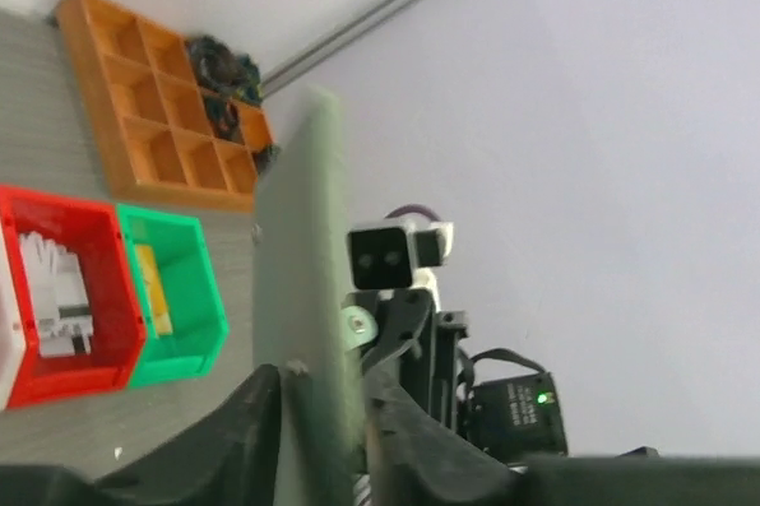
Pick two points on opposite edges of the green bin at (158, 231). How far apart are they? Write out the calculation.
Physical size ≈ 18.3 cm
Edges: (169, 215), (179, 379)
Size in the image = √((179 - 169)² + (379 - 215)²) = 164 px
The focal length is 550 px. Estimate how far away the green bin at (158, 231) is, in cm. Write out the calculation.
Depth = focal length × physical size / size in the image = 550 × 18.3 / 164 = 61.4 cm
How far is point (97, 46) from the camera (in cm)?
65.8
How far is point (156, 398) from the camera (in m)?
0.613
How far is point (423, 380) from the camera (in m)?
0.290
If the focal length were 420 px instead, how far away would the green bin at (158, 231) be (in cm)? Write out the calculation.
Depth = focal length × physical size / size in the image = 420 × 18.3 / 164 = 46.9 cm
